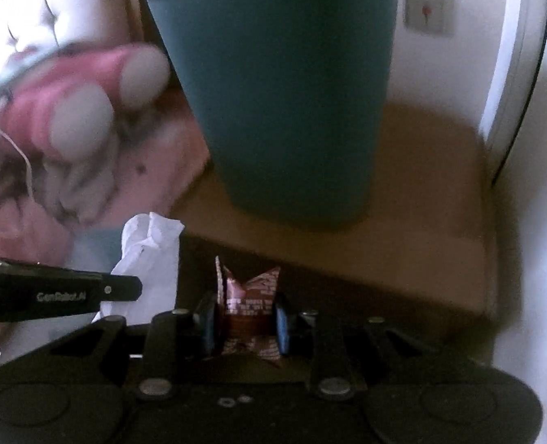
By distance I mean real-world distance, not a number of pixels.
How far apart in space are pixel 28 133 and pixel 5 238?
16.4 cm

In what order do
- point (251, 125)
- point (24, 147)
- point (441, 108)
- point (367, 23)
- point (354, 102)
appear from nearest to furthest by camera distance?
1. point (367, 23)
2. point (354, 102)
3. point (251, 125)
4. point (24, 147)
5. point (441, 108)

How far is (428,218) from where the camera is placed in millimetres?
362

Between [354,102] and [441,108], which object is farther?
[441,108]

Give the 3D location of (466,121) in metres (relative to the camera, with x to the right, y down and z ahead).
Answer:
(0.387, -0.196, 0.480)

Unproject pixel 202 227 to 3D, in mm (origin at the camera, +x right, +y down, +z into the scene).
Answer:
(-99, 8, 412)

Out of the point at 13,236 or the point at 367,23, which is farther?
the point at 13,236

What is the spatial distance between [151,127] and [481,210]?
0.58 metres

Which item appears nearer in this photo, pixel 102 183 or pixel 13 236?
pixel 13 236

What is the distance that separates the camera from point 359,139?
276 mm

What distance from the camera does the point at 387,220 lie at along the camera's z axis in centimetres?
37.1

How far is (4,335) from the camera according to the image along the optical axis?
29.3 cm

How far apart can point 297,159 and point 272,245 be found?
12.2 cm

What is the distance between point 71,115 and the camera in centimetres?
31.7

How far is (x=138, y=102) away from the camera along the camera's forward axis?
447mm

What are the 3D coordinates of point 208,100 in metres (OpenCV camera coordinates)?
(-0.064, -0.124, 0.283)

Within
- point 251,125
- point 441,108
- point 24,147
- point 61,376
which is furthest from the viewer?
point 441,108

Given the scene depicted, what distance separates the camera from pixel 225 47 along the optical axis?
21.5cm

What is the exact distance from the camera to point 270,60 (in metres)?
0.21

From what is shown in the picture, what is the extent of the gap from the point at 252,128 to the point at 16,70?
57.2 cm

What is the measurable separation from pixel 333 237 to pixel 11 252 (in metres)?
0.44

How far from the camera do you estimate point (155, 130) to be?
51.1 cm

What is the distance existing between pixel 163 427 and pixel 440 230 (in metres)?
0.39
